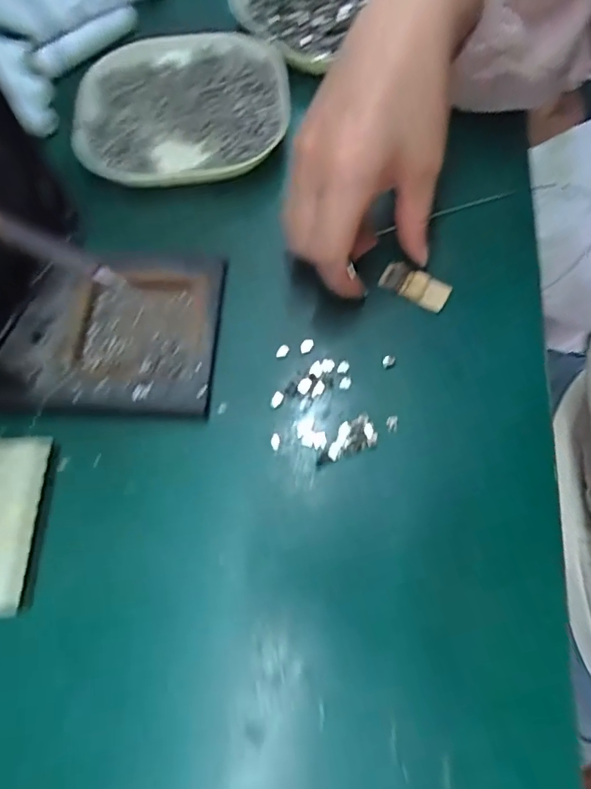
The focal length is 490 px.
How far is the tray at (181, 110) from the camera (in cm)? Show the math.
Edge pixels: (73, 110), (291, 110)
Actual span: about 15.1 cm
Apparent span = 291 - 73 = 218 px
Distance from the camera = focal length * actual span / apparent span = 490 * 15.1 / 218 = 33.9 cm
